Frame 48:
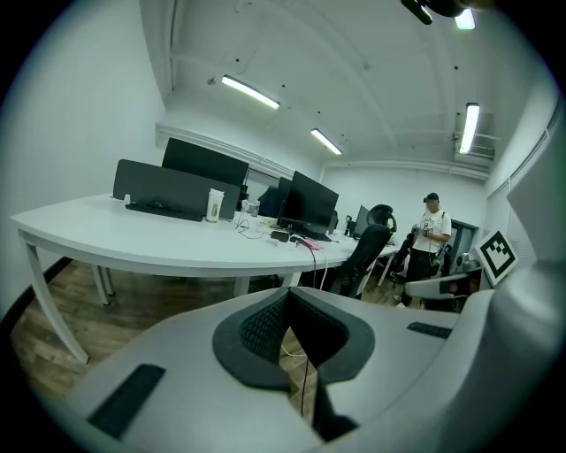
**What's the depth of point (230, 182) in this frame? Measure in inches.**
38.0

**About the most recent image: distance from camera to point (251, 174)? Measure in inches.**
157.1

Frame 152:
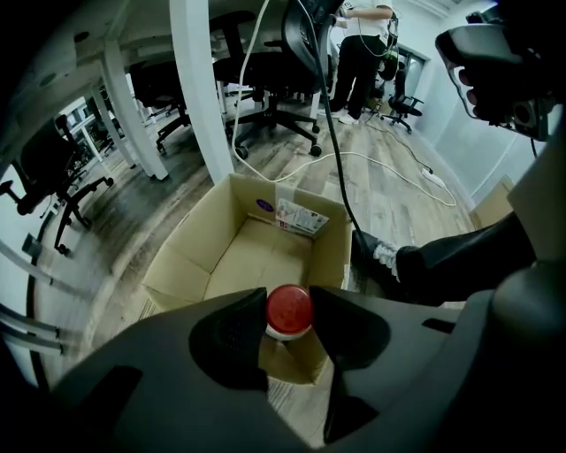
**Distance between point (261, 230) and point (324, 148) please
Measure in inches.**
26.1

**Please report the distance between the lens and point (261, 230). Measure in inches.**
14.7

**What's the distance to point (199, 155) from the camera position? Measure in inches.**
25.7

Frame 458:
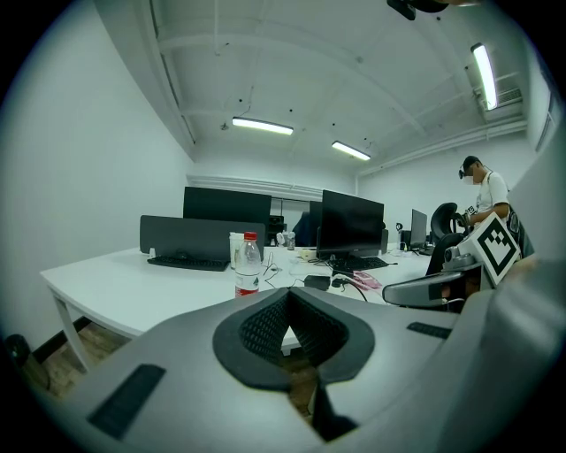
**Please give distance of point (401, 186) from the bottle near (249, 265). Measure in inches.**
170.8

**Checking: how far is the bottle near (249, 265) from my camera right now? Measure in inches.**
12.2

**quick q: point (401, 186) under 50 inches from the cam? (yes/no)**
No.

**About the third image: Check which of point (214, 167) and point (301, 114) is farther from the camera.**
point (214, 167)

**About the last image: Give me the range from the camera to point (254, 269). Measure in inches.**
12.4

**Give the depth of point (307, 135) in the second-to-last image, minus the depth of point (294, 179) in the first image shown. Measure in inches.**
-12.5

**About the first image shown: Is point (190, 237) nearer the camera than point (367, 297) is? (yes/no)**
Yes.

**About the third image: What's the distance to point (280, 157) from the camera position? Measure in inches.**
143.0

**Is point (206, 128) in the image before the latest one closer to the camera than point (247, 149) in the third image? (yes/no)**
Yes.

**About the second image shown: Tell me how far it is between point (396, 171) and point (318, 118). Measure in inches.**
38.0

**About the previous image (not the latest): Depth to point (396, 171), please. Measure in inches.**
25.7

